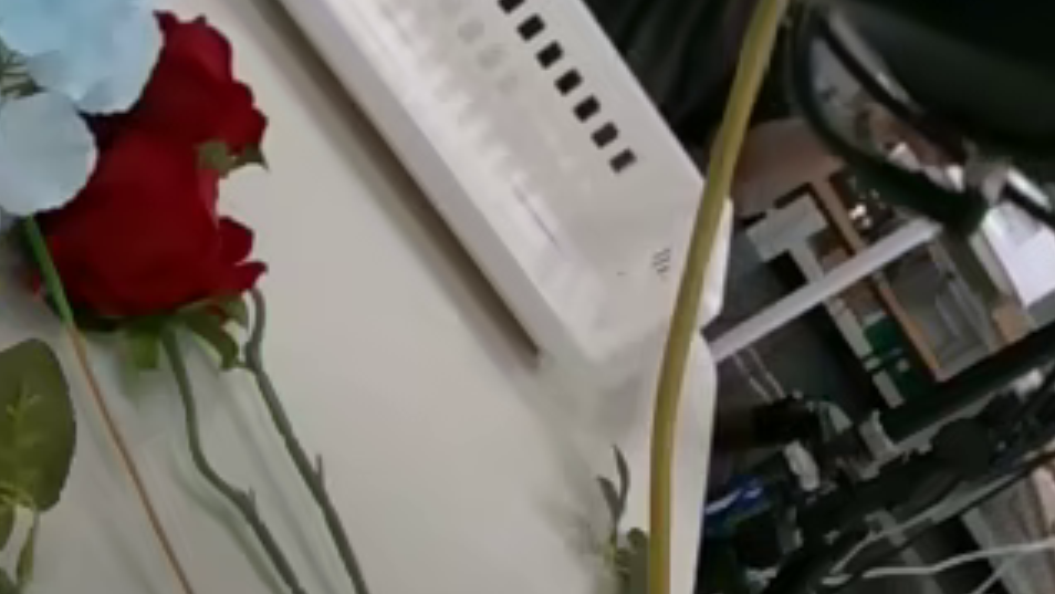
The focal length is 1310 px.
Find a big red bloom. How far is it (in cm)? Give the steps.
Location: (147, 227)
Edge pixels: (114, 133), (173, 309)
Size in pixels = sqrt((173 - 114)**2 + (309 - 133)**2) = 186 px
Physical size ~ 6.6 cm
Depth = focal length * physical size / size in pixels = 1310 * 6.6 / 186 = 46.5 cm
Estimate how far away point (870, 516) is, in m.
1.09
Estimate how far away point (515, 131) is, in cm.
101.9
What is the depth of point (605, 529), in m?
0.81
